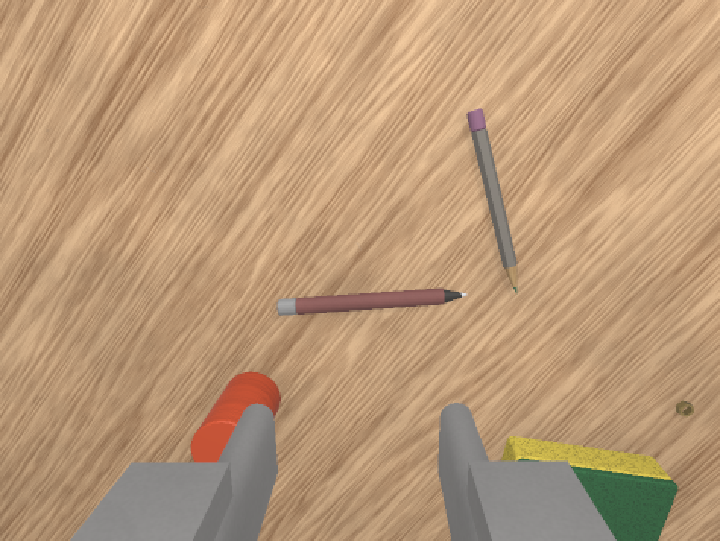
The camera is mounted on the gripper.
Estimate the true distance between the sponge at (612,488) and the nut at (687,411). Roughly is fine. Approximately 3 inches
What's the as-the-crow-flies distance from the cylinder at (230,412) to the marker at (366,301)? Roughly is fine. Approximately 4 inches
Find the depth of pixel (479,117). Roughly is fine. Approximately 11 inches
From the camera's point of view, which is nearer: pixel (386,514) or the sponge at (612,488)? The sponge at (612,488)
Would you say the cylinder at (230,412) sits under 7.8 inches away from the camera? (Y/N) N
Taking depth into account, what's the distance between pixel (107,380) and the pencil at (492,193)? Roughly is fine. Approximately 12 inches
